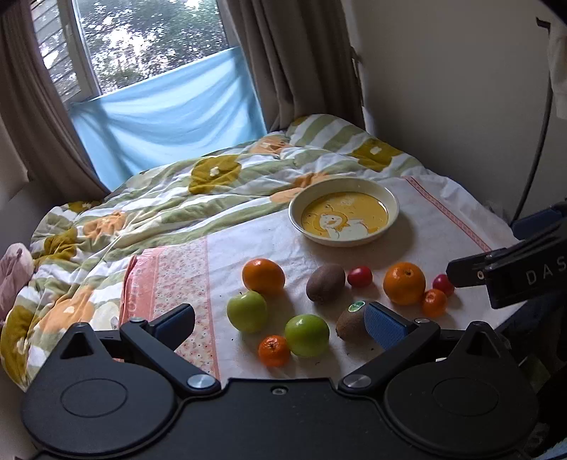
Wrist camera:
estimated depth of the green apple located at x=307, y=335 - 11.0 in
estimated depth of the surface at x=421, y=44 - 29.2 in
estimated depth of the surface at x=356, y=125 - 58.8 in
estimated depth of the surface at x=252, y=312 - 12.8 in
